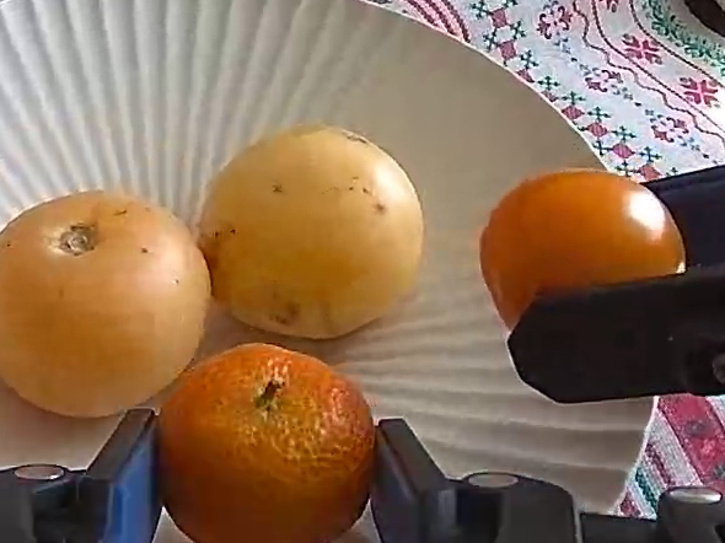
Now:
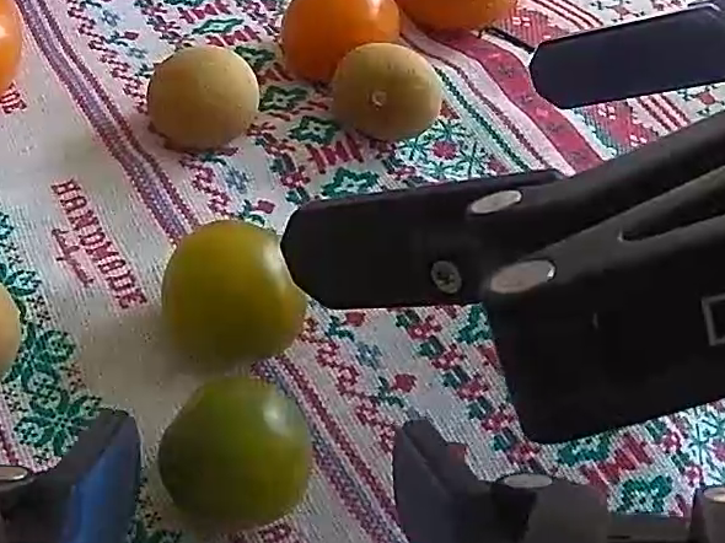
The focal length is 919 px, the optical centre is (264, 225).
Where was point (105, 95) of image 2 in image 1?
out of view
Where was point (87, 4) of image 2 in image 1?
out of view
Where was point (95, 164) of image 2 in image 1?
out of view
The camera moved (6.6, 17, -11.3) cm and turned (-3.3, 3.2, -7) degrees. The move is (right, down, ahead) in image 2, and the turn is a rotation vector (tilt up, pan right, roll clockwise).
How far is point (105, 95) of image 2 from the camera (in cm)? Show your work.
Same point in image 1: out of view, so can't triangulate
Depth ≈ 24.0 cm
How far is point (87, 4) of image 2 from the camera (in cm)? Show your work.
Same point in image 1: out of view, so can't triangulate
Depth ≈ 26.6 cm
